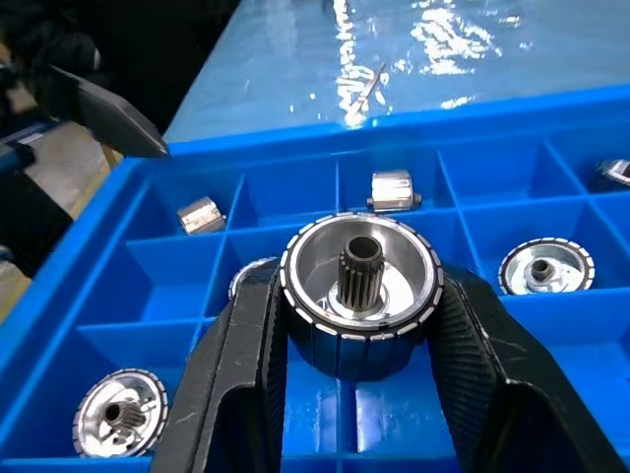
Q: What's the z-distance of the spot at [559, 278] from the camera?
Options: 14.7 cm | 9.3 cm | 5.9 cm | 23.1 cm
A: 14.7 cm
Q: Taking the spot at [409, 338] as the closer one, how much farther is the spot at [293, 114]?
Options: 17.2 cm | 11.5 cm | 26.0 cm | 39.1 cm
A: 26.0 cm
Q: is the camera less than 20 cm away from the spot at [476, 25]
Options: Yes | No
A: No
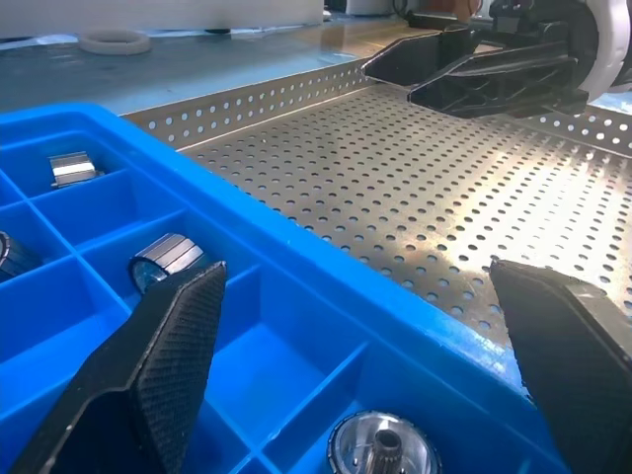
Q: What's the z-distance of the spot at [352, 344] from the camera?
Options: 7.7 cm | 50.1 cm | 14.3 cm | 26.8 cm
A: 14.3 cm
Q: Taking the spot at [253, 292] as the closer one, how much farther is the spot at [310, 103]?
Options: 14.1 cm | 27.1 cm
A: 27.1 cm
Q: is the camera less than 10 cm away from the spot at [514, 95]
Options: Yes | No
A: No
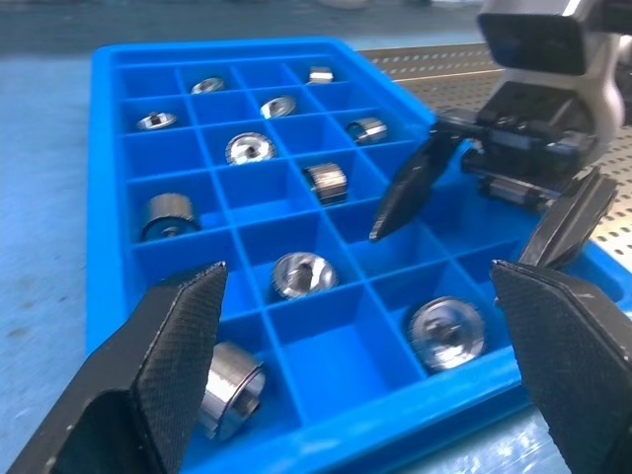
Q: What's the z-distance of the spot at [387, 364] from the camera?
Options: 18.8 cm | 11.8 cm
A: 18.8 cm
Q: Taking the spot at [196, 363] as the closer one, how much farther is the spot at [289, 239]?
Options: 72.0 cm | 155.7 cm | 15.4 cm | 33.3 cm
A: 15.4 cm
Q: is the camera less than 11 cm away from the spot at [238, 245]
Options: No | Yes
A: No
